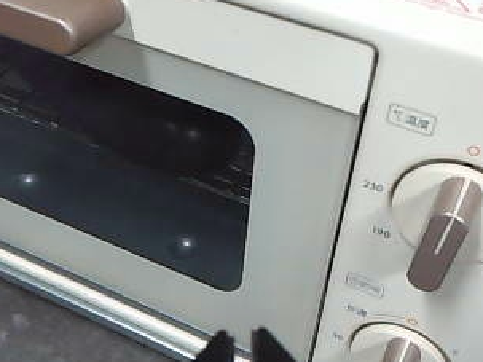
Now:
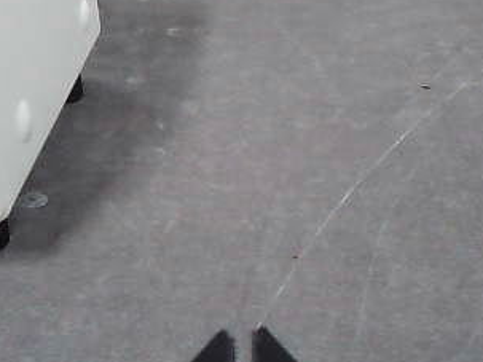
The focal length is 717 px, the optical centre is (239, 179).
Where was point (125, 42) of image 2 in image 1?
out of view
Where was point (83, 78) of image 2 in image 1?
out of view
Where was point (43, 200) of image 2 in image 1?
out of view
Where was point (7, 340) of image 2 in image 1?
out of view
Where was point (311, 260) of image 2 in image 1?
out of view
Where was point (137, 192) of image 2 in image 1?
out of view
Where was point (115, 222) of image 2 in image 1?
out of view
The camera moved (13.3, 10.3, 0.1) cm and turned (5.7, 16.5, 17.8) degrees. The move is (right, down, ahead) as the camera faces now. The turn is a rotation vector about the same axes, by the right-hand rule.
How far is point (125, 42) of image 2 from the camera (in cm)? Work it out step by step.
In image 1: out of view, so can't triangulate
Depth ≈ 51.7 cm
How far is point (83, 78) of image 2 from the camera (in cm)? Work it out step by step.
In image 1: out of view, so can't triangulate
Depth ≈ 47.1 cm
